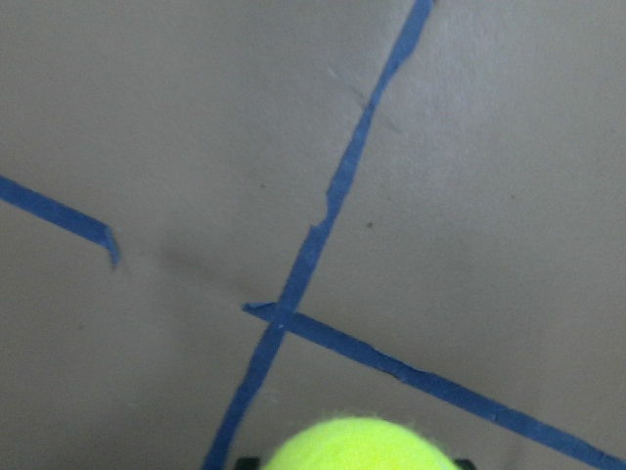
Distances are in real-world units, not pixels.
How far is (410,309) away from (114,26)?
200mm

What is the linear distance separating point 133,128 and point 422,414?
195 millimetres

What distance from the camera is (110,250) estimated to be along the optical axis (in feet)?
0.70

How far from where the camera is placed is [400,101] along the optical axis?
0.23 metres

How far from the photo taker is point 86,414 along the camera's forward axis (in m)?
0.21

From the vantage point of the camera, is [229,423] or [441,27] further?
[441,27]

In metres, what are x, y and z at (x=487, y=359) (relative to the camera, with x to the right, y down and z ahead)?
(0.085, 0.062, 0.222)

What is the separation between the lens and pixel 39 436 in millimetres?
204

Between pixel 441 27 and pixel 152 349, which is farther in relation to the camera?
pixel 441 27

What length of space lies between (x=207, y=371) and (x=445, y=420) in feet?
0.38

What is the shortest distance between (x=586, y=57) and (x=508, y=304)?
137 mm

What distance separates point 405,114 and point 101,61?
0.15 metres

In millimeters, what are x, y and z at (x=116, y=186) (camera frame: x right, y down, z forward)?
(-94, -22, 215)

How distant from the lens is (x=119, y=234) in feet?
0.70

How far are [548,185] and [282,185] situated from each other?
0.445 feet

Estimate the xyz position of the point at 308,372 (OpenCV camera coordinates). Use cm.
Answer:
(-0.3, 6.6, 21.5)

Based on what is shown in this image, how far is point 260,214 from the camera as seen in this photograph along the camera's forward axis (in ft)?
0.72

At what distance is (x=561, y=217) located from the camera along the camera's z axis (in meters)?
0.23

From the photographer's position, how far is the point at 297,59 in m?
0.23

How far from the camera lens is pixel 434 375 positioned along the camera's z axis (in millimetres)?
219
